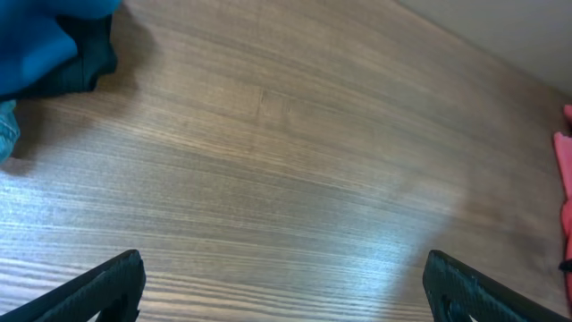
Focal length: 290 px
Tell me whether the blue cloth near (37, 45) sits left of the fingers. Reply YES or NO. YES
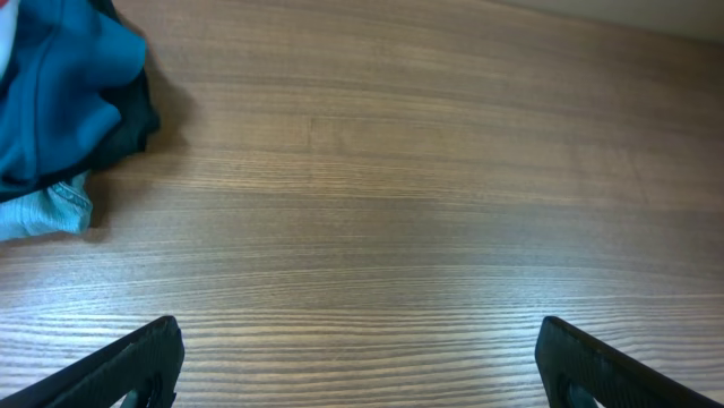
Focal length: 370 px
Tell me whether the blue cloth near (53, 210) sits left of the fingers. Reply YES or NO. YES
